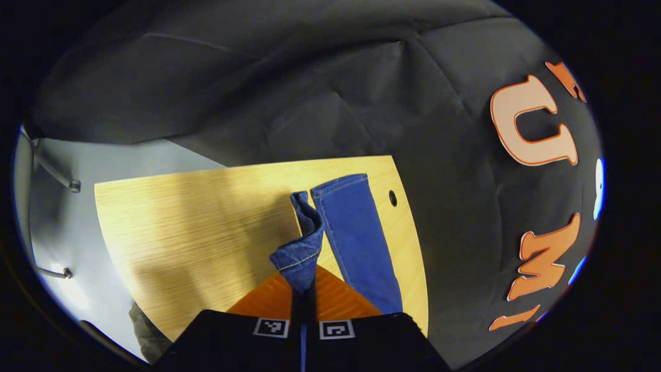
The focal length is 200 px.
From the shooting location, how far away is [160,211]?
0.130 metres

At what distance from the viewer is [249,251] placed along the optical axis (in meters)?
0.193

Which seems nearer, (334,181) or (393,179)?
(334,181)

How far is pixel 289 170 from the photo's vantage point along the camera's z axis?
279 mm

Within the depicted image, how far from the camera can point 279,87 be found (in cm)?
55.9

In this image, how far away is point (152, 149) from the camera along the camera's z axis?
64.8 cm

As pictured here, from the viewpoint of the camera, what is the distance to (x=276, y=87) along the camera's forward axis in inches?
21.84

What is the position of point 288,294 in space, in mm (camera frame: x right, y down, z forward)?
(-21, 69, 92)

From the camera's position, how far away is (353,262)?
33.5cm

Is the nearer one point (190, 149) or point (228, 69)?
point (228, 69)

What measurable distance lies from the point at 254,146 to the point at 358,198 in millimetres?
652

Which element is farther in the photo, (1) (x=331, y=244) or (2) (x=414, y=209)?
(2) (x=414, y=209)

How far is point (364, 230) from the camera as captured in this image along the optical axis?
391mm

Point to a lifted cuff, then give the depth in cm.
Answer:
[299, 253], 12.7 cm

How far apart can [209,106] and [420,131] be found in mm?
722

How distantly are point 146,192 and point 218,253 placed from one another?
0.101 metres

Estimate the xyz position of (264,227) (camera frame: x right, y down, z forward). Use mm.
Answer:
(-77, 56, 218)

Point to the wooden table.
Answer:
(190, 229)

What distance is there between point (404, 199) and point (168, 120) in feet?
3.021
